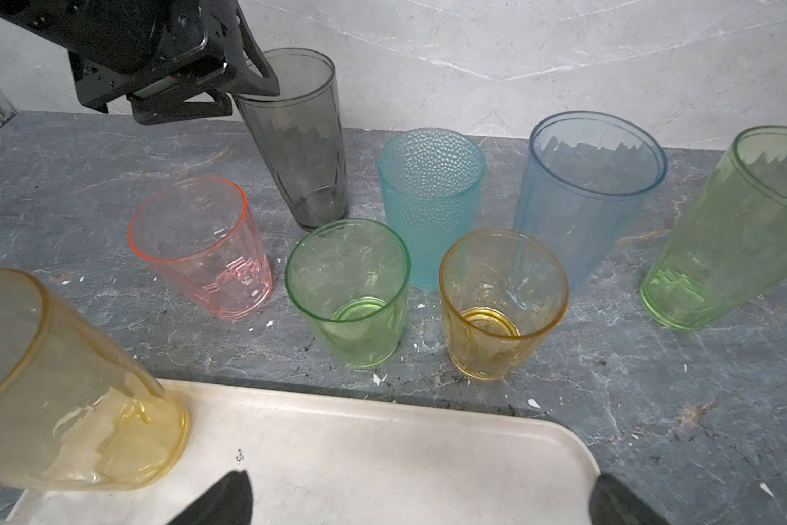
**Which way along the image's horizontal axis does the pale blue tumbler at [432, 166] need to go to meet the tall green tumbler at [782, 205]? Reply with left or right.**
Right.

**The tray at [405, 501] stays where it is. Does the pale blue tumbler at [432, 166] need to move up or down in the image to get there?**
Down.

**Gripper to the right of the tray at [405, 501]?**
Yep.

